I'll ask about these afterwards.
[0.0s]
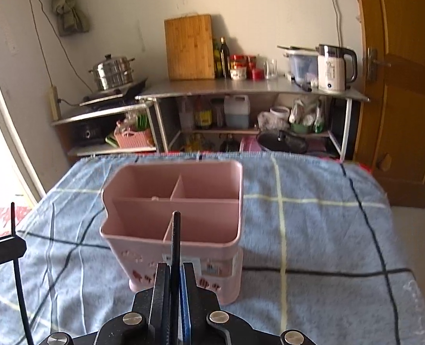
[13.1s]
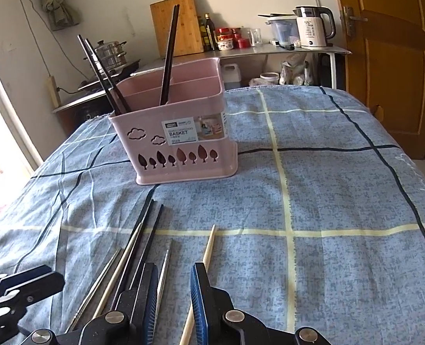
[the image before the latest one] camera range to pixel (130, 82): 1.37 m
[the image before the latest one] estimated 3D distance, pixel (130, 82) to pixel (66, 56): 0.58 m
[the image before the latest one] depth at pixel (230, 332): 0.06 m
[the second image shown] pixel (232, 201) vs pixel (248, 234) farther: pixel (232, 201)
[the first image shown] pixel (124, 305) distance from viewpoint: 0.26 m
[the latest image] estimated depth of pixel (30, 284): 0.13 m
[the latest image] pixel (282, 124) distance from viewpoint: 0.41 m
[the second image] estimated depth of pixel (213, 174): 0.32 m
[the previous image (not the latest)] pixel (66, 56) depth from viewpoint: 1.35 m
